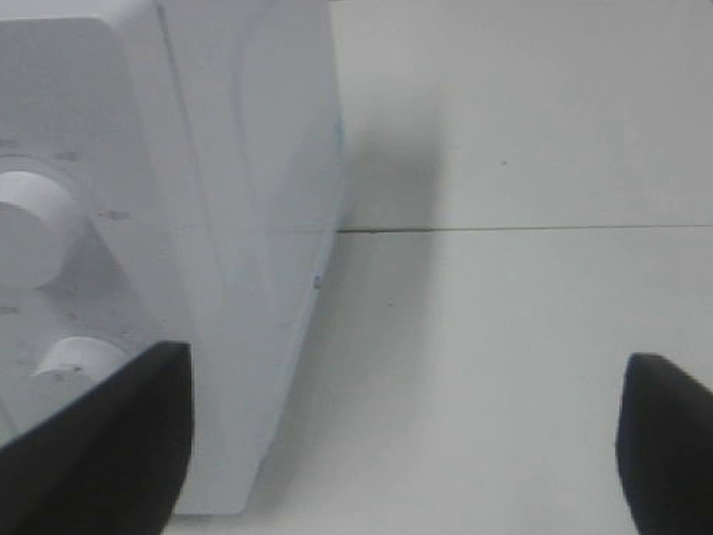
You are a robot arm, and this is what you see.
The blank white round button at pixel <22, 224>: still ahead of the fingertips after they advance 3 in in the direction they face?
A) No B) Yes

B

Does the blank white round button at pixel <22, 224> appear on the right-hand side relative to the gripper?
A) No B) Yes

A

